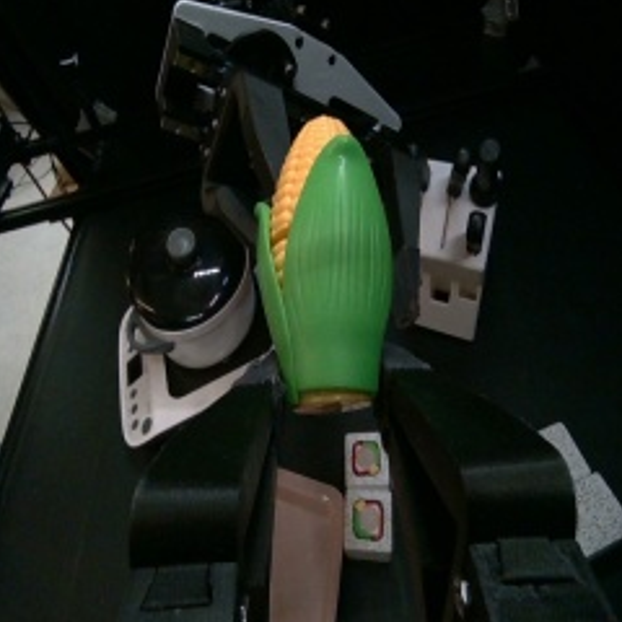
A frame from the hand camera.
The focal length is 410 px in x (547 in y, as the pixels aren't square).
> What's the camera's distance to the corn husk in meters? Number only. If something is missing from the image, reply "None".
0.111
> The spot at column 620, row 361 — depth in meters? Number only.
0.381
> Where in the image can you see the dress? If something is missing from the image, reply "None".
None
